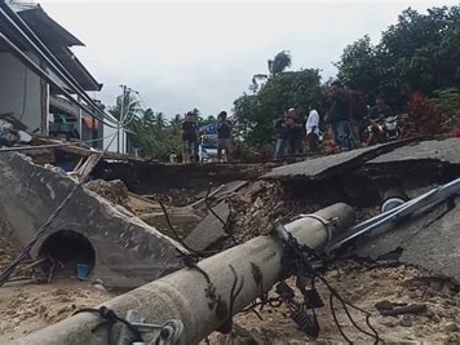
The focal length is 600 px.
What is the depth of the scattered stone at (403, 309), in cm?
343.4
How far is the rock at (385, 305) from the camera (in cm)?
359.2
